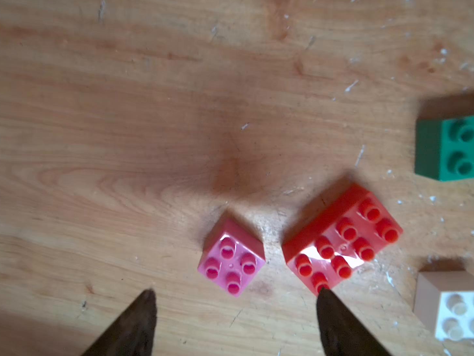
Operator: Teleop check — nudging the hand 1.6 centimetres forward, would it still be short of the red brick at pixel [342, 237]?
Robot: Yes.
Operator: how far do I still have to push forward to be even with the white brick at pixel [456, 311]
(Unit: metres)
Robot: 0.020 metres.
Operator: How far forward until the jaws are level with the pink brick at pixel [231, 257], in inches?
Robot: 1.3 inches.
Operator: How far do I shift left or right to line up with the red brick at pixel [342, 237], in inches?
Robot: 2.5 inches right.
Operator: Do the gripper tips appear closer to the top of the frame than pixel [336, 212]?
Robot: No.
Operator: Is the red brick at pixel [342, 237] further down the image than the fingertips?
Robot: No.
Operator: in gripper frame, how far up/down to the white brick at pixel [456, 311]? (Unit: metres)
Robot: 0.039 metres down.
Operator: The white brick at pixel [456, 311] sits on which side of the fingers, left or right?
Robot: Right.
